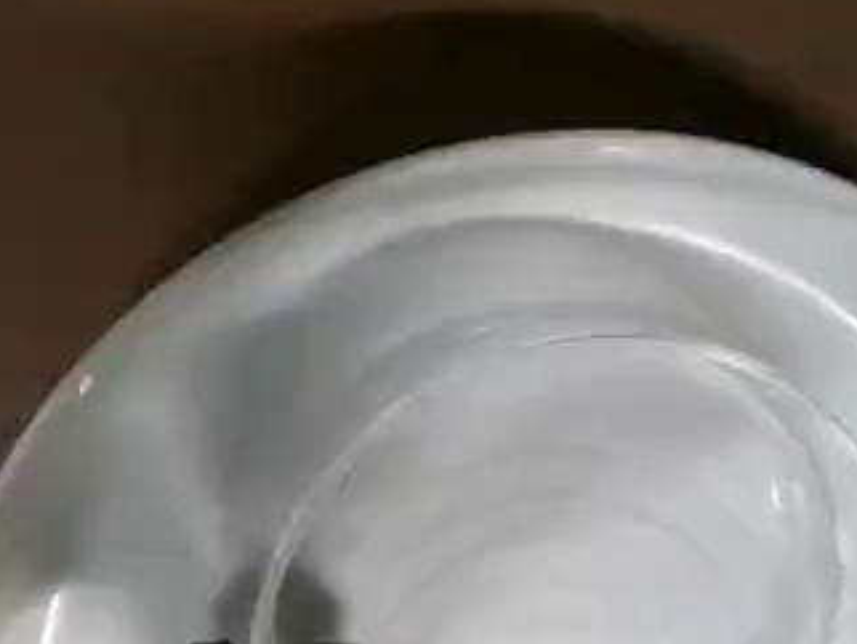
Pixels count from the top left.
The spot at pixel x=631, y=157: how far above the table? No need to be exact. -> about 17 millimetres
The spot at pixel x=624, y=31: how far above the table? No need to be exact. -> about 0 millimetres
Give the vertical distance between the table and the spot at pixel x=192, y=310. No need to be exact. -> about 15 millimetres
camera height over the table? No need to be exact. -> about 154 millimetres
